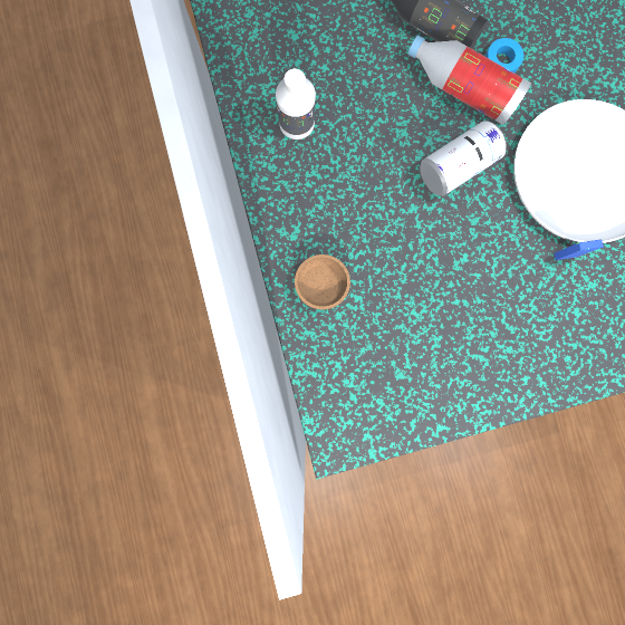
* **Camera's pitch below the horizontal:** 84 deg
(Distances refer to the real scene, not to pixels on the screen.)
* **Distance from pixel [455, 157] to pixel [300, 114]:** 245 mm
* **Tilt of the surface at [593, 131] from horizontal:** 0 deg
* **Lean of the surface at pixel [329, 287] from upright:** 90 deg
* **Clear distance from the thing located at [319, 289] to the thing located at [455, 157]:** 192 mm
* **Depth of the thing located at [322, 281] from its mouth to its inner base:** 21 mm
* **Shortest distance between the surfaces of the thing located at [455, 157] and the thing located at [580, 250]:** 175 mm
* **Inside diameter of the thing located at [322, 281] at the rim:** 78 mm
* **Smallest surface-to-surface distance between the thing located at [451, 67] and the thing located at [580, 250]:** 224 mm
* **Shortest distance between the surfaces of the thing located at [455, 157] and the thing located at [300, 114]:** 187 mm
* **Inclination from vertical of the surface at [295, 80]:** 89 deg
